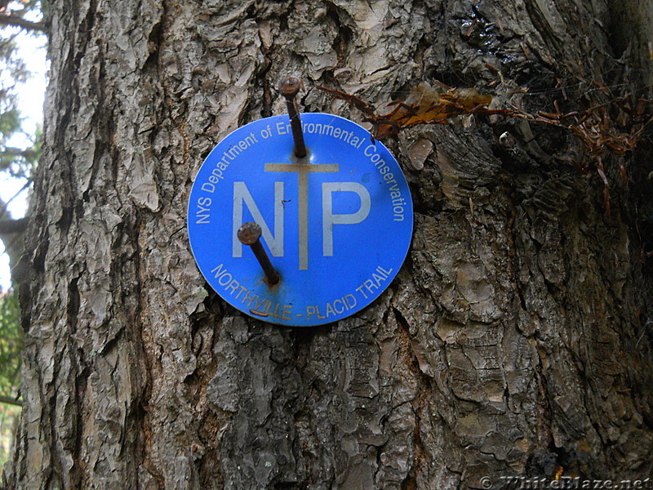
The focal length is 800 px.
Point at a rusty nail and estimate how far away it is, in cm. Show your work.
Position in the image: (294, 113)
Edge pixels: (288, 77), (301, 158)
Span in pixels = √((301 − 288)² + (158 − 77)²) = 82 px
Actual span ≈ 3.5 cm
Depth = focal length × actual span / span in pixels = 800 × 3.5 / 82 = 34.1 cm
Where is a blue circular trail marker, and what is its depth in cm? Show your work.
Position in the image: (300, 219)
Edge pixels: (188, 216), (411, 224)
Span in pixels = √((411 − 188)² + (224 − 216)²) = 223 px
Actual span ≈ 10.0 cm
Depth = focal length × actual span / span in pixels = 800 × 10.0 / 223 = 35.9 cm
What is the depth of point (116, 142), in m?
0.38
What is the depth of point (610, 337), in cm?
36.3
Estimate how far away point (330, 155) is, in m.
0.37
